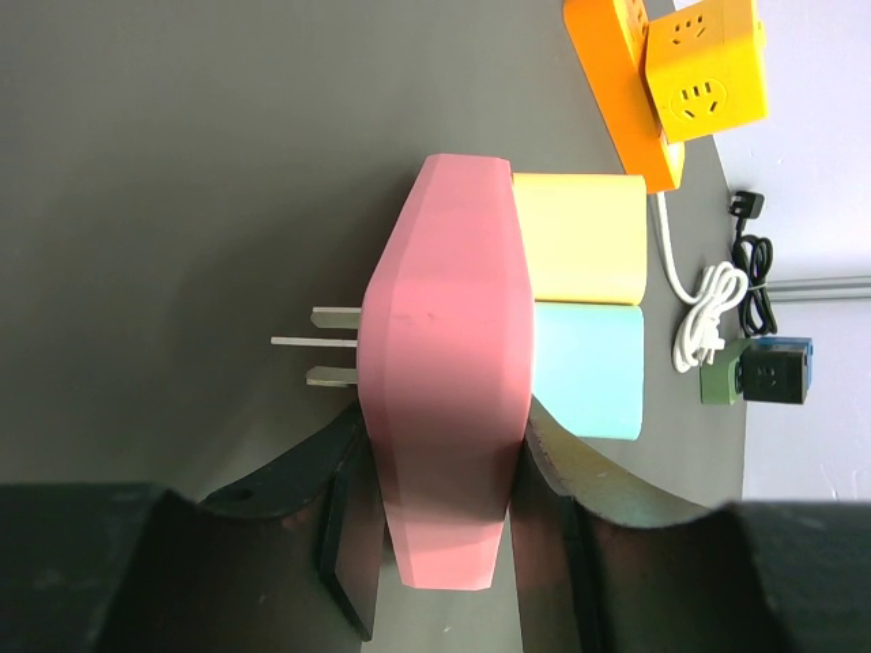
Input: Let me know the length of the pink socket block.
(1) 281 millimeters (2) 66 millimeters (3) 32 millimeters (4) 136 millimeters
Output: 4
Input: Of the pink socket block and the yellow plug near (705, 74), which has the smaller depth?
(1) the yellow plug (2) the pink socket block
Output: 2
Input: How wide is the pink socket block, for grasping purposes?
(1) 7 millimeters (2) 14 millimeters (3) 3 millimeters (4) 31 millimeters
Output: 4
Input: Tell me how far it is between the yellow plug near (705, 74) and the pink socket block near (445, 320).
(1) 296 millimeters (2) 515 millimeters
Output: 1
